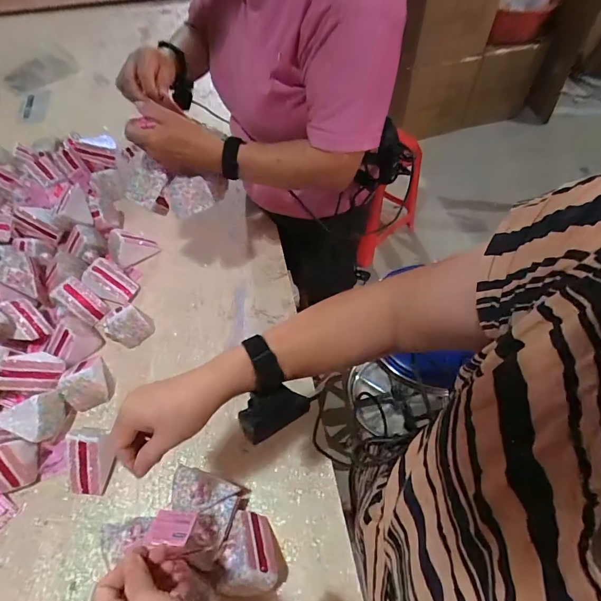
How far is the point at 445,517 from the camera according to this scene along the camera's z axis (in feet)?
0.832

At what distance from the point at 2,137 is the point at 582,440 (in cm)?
141.0

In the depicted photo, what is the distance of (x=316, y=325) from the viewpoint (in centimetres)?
38.8

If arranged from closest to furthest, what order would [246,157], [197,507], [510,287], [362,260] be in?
[510,287] → [197,507] → [246,157] → [362,260]

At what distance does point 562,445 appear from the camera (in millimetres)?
194

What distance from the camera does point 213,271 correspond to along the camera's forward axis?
0.785m

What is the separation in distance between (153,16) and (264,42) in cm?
87.6

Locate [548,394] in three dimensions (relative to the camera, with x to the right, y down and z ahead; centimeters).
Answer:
(13.1, 5.0, 20.8)

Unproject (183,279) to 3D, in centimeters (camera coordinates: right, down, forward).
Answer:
(-23.1, -4.2, 77.8)

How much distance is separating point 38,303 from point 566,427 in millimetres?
785

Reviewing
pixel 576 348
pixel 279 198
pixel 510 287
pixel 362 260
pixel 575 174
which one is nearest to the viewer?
pixel 576 348

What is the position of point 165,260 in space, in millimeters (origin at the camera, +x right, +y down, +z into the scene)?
(-274, -81, 796)

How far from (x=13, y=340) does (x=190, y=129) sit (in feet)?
1.498

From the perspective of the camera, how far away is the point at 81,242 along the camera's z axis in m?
0.749

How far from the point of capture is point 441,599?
0.254 meters

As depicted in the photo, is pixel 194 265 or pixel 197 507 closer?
pixel 197 507

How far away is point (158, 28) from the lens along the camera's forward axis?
4.361ft

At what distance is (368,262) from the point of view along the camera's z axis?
1691 mm

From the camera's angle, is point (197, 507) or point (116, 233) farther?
point (116, 233)

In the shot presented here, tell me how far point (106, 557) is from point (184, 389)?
275 mm

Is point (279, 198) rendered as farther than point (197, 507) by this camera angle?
Yes

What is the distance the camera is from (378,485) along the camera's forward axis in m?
0.462

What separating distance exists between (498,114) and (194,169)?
8.136 ft
